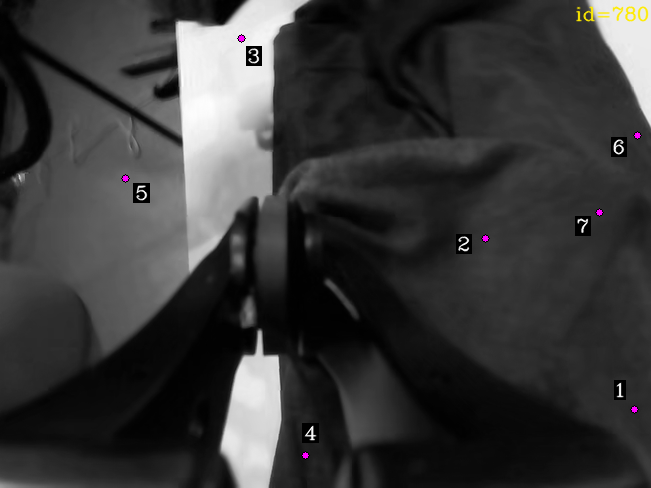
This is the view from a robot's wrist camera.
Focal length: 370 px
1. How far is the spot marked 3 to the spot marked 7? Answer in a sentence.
From the spot marked 3 to the spot marked 7 it is 217 mm.
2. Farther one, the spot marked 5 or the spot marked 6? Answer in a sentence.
Looking at the spot marked 5 and the spot marked 6, the one further back is the spot marked 5.
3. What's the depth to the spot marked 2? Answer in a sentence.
Measured from the camera, the spot marked 2 is 158 mm away.
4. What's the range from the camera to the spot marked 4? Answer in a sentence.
Looking through the camera, the spot marked 4 is about 156 mm away.
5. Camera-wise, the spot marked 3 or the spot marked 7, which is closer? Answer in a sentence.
In this photo, of the spot marked 3 and the spot marked 7, the one closer to the camera is the spot marked 7.
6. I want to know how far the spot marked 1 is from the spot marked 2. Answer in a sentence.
The distance of the spot marked 1 from the spot marked 2 is about 78 mm.
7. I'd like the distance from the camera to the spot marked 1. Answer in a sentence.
The distance between the lens and the spot marked 1 is 136 mm.
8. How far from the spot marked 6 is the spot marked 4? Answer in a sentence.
Taking depth into account, the spot marked 4 and the spot marked 6 are 186 mm apart.
